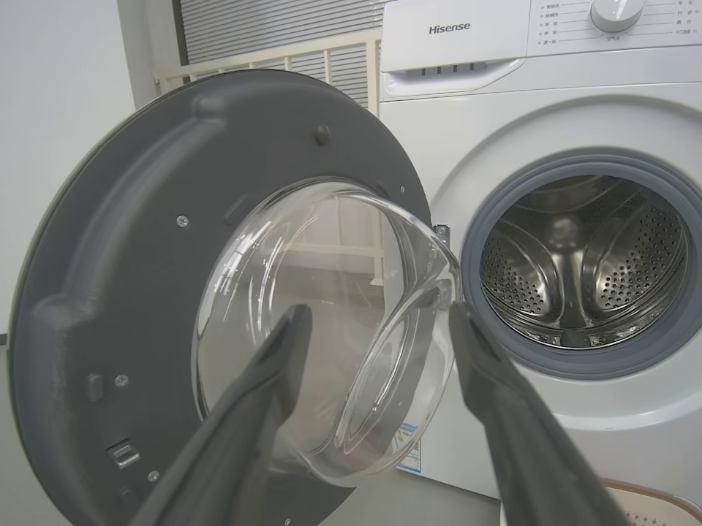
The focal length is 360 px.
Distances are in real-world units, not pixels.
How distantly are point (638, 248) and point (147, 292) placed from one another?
2.911 ft

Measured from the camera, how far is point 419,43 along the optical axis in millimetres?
473

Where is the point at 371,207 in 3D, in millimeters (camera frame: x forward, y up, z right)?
(349, 53, 21)

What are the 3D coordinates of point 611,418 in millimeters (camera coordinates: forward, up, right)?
(519, -240, 398)

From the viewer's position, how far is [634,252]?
72.1cm

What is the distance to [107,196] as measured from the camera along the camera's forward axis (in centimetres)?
20.8

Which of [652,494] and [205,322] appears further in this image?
[652,494]

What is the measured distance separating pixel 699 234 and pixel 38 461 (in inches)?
25.40

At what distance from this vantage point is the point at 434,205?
545 millimetres

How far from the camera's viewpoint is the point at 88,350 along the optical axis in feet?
0.639

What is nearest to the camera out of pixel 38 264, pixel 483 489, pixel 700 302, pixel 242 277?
pixel 38 264

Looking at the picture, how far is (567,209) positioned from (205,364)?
2.608 feet

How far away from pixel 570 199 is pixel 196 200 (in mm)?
778

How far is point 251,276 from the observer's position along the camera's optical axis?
10.43 inches

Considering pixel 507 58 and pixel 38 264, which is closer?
pixel 38 264

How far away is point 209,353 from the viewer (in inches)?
10.08

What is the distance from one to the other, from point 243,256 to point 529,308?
831mm

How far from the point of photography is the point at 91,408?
0.196 m

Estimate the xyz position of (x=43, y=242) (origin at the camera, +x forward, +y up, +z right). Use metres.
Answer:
(0.191, 0.011, -0.157)

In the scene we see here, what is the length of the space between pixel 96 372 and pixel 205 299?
0.071 meters

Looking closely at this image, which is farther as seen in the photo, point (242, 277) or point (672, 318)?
point (672, 318)

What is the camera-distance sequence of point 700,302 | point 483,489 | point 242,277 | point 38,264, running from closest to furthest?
point 38,264 → point 242,277 → point 700,302 → point 483,489

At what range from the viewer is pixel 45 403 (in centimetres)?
18.5
